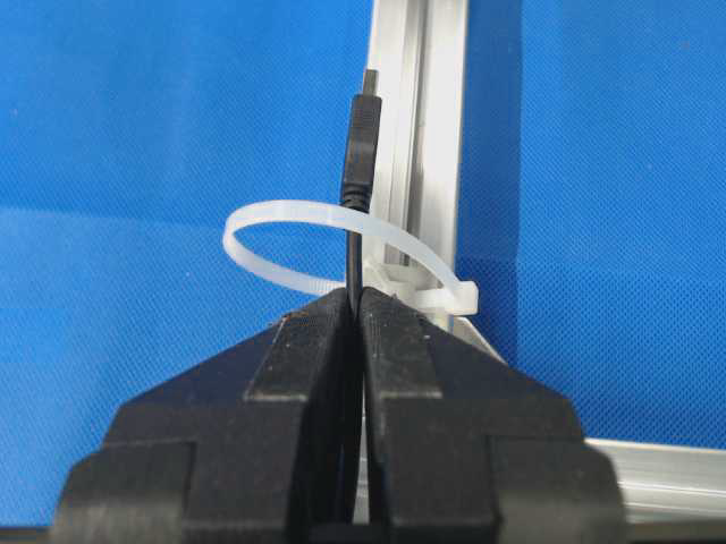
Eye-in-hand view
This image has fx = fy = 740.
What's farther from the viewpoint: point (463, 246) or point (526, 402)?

Point (463, 246), it's more distant.

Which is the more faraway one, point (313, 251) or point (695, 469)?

Point (313, 251) is more distant.

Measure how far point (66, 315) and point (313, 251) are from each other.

Close to 0.078 metres.

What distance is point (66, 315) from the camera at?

The depth is 0.226 metres.

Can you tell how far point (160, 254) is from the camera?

Maybe 0.233 metres.

